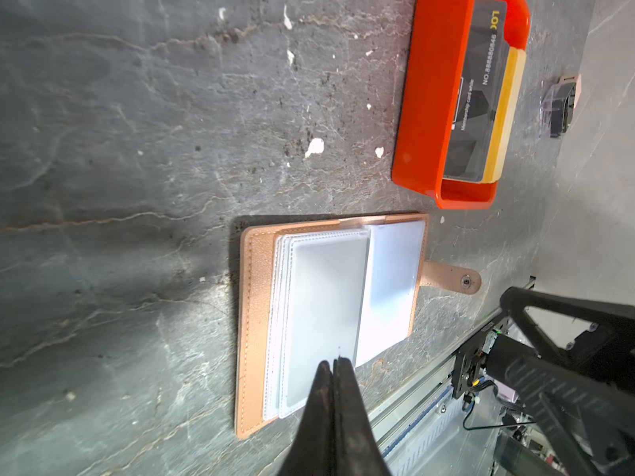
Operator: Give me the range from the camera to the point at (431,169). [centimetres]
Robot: 14.7 centimetres
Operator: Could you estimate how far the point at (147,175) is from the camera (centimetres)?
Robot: 9.7 centimetres
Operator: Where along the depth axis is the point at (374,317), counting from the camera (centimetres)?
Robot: 19.2 centimetres
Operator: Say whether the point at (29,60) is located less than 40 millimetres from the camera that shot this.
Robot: No
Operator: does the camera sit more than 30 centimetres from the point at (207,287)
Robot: No
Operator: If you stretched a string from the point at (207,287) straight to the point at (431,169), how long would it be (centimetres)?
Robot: 12.9 centimetres
